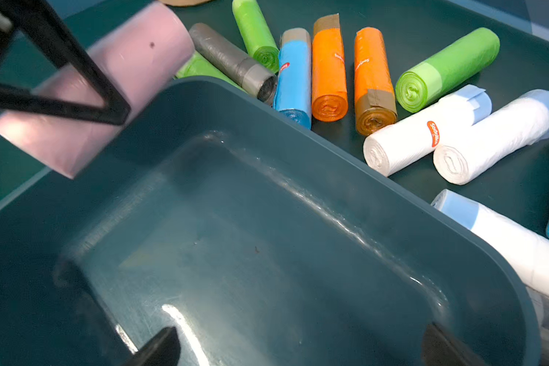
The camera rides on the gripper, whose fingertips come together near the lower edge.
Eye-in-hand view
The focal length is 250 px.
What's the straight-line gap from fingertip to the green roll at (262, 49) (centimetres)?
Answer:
34.8 centimetres
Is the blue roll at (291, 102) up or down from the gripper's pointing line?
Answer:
up
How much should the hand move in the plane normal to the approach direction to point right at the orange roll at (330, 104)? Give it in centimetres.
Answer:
4.4 centimetres to the right, 5.5 centimetres up
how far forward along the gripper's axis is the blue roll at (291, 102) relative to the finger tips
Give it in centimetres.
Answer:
24.6 centimetres
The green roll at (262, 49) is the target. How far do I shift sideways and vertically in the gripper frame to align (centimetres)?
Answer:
4.5 centimetres to the left, 11.4 centimetres up
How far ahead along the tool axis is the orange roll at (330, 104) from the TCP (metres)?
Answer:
0.264 metres
